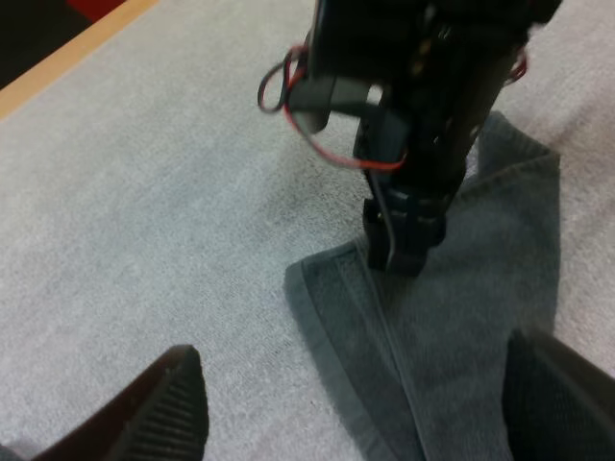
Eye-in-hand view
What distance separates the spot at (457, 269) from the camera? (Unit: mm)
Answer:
439 millimetres
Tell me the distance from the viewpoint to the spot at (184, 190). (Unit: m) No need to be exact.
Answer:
0.51 metres
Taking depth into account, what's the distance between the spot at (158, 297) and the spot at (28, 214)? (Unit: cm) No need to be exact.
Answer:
16 centimetres
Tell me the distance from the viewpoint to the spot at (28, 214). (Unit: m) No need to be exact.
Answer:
0.52 metres
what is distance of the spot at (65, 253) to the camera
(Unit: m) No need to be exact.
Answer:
0.49 metres
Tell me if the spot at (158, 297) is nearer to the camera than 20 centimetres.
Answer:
No
